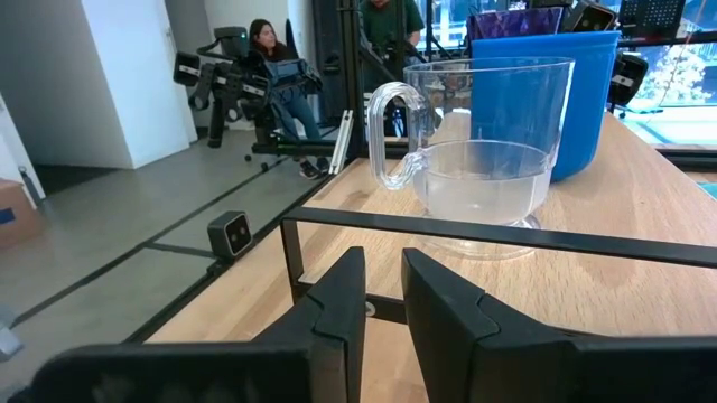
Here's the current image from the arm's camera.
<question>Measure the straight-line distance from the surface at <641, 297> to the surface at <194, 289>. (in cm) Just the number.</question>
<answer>40.2</answer>
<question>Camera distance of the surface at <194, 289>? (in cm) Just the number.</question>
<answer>40.7</answer>
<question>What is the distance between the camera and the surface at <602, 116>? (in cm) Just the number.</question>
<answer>23.3</answer>
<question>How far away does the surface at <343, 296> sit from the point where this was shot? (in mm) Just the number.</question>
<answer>73</answer>
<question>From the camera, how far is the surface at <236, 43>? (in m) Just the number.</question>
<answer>0.729</answer>
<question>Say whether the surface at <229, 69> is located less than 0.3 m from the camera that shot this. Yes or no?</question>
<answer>No</answer>
